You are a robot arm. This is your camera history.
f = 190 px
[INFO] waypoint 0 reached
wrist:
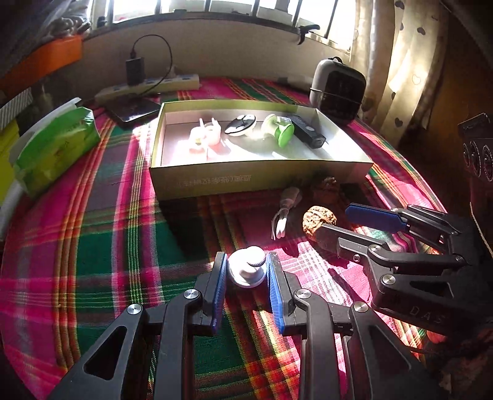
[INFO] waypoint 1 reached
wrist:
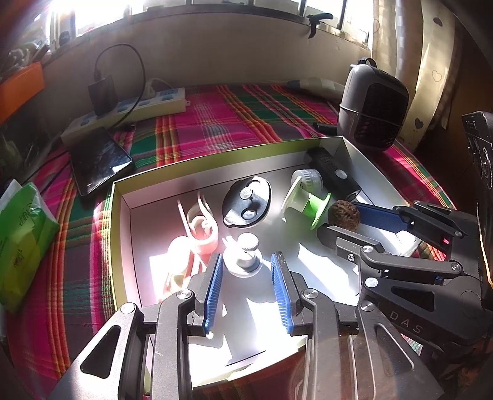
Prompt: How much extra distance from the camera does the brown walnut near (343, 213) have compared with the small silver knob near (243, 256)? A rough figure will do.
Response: 28 mm

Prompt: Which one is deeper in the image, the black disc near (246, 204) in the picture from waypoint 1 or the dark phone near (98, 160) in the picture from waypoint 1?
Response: The dark phone

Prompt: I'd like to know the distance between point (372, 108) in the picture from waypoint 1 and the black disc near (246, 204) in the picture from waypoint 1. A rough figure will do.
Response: 219 mm

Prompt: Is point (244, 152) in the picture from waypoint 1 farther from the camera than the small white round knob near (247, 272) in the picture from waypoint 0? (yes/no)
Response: Yes

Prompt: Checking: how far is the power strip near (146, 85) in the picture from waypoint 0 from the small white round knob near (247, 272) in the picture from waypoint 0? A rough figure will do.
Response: 427 mm

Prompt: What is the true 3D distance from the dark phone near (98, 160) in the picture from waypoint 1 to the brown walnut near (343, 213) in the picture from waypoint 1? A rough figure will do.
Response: 273 mm

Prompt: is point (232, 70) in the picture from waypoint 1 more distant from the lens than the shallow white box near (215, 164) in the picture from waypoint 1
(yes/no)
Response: Yes

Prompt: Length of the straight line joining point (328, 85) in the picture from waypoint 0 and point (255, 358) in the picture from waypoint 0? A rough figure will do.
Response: 402 mm

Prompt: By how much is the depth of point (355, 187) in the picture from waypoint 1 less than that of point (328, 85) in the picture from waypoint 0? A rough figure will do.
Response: 118 mm

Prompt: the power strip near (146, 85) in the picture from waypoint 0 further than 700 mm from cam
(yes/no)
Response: No

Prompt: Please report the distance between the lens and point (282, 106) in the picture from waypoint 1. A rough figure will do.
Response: 317 mm

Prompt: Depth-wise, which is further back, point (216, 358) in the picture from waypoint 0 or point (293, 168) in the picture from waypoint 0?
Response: Point (293, 168) in the picture from waypoint 0

